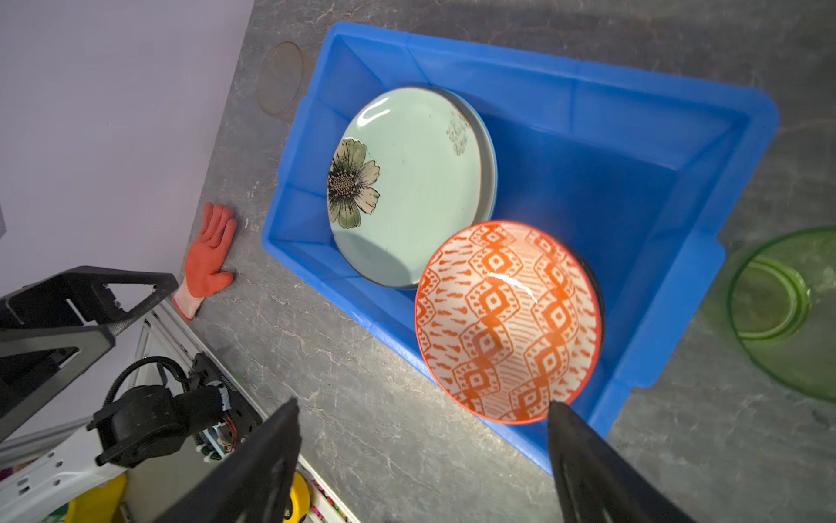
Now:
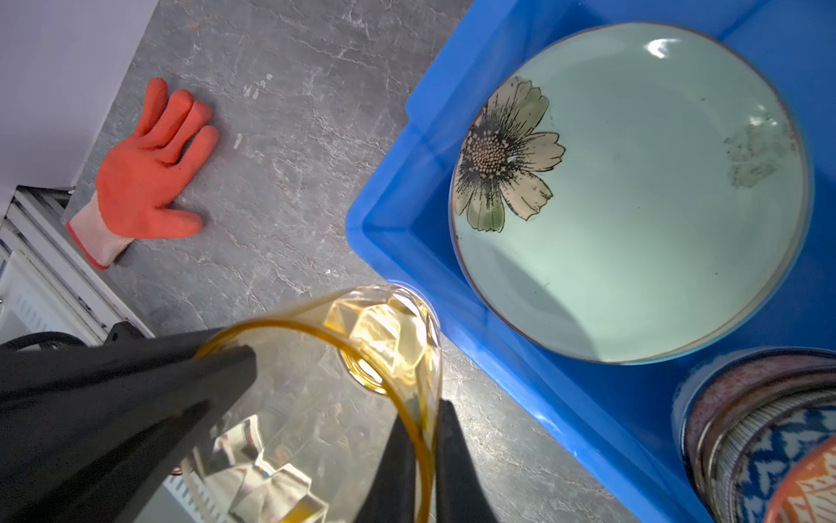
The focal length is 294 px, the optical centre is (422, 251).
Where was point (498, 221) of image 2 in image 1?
[358, 219]
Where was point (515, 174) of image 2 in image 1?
[360, 190]
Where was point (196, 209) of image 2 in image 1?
[230, 270]
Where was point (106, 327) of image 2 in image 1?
[192, 357]
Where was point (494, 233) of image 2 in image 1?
[356, 227]
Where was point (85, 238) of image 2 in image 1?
[181, 303]
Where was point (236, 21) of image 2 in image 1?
[241, 159]
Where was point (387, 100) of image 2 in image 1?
hidden
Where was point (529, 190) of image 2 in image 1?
[368, 196]
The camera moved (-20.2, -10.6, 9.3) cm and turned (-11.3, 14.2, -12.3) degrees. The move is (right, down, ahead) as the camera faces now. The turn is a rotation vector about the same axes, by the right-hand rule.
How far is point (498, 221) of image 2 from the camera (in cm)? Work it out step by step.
Match in image 1: (358, 219)
Lens distortion: small
With the camera's turn undone = (358, 219) rotated by (11.3, -14.2, 12.3) degrees = (287, 129)
Parallax in x = 287 - 498 = -211 px
Pixels from centre = 287 - 422 = -135 px
Depth = (focal length · move right - pixels from centre · move ahead) / parallax = (294 · (-20.2) - (-135) · 9.3) / (-211) = (-5938.8 - (-1255.5)) / (-211) = -4683.3 / (-211) = 22.2 cm
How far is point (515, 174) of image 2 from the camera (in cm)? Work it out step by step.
Match in image 1: (360, 190)
Lens distortion: small
With the camera's turn undone = (360, 190) rotated by (11.3, -14.2, 12.3) degrees = (295, 95)
Parallax in x = 295 - 515 = -220 px
Pixels from centre = 295 - 422 = -127 px
Depth = (focal length · move right - pixels from centre · move ahead) / parallax = (294 · (-20.2) - (-127) · 9.3) / (-220) = (-5938.8 - (-1181.1)) / (-220) = -4757.7 / (-220) = 21.6 cm
